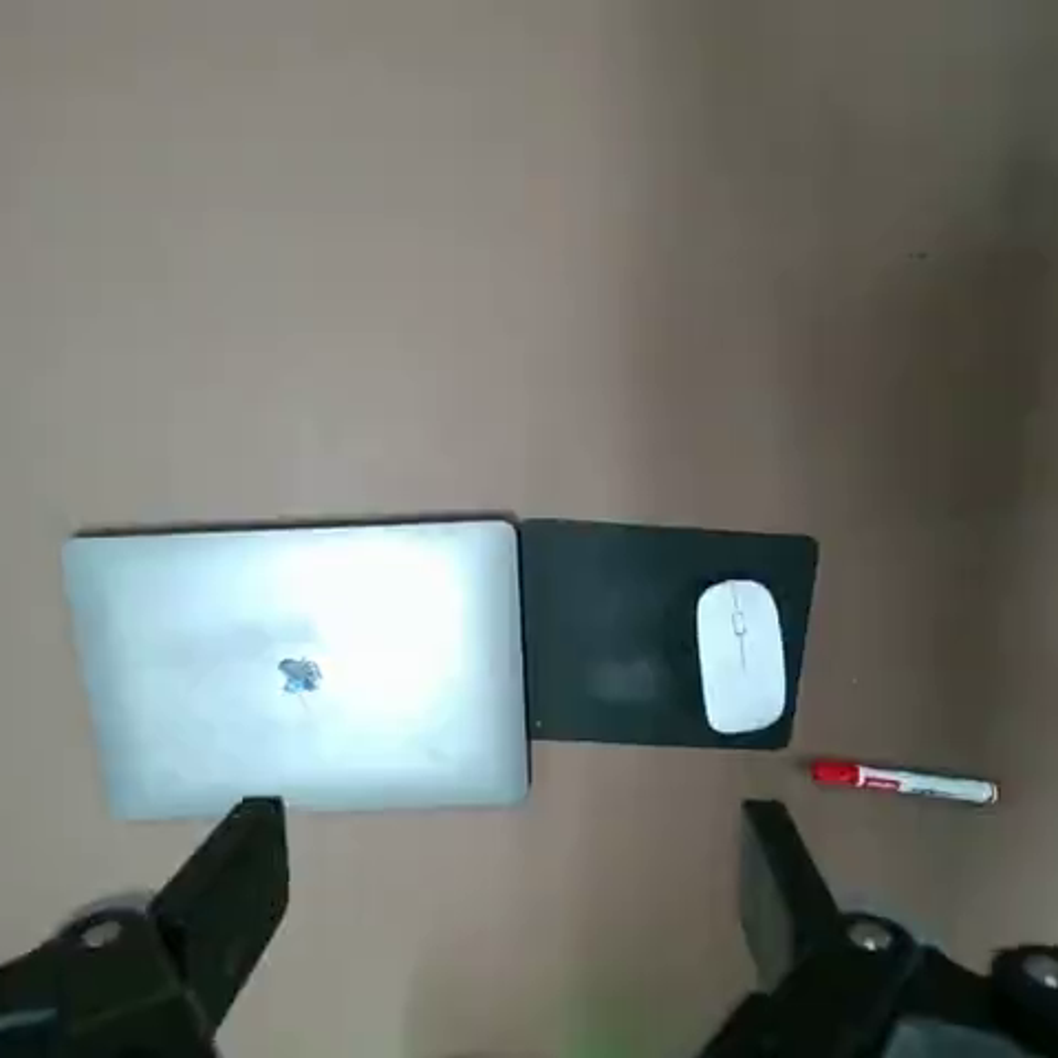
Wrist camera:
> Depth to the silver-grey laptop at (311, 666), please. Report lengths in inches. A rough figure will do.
Around 23 in.
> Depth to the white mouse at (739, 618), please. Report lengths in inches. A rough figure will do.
Around 23 in.
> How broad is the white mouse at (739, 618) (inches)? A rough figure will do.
Around 2 in.
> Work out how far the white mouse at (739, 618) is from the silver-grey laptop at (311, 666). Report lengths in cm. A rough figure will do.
Around 30 cm.
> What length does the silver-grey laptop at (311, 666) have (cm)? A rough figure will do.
Around 30 cm.
